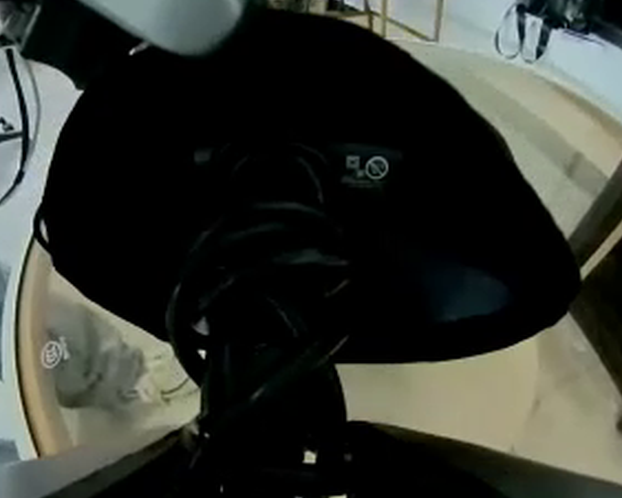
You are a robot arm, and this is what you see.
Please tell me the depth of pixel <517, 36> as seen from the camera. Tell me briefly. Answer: The depth of pixel <517, 36> is 0.97 m.
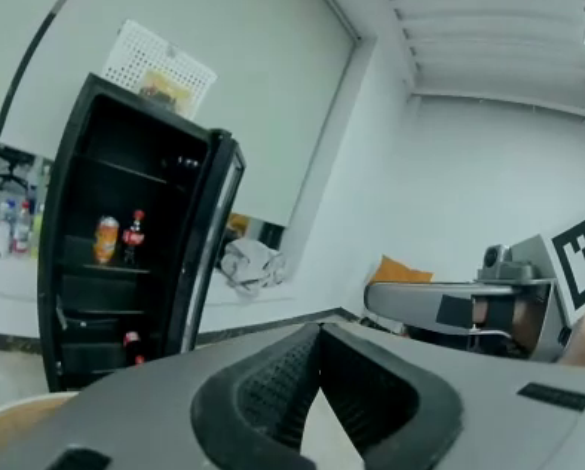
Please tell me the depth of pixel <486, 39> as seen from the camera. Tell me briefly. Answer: The depth of pixel <486, 39> is 1.12 m.
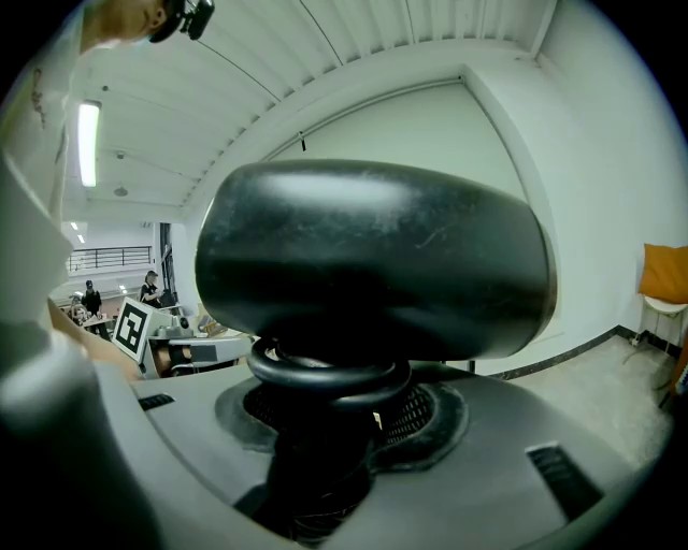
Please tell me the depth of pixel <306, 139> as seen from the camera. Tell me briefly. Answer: The depth of pixel <306, 139> is 1.47 m.
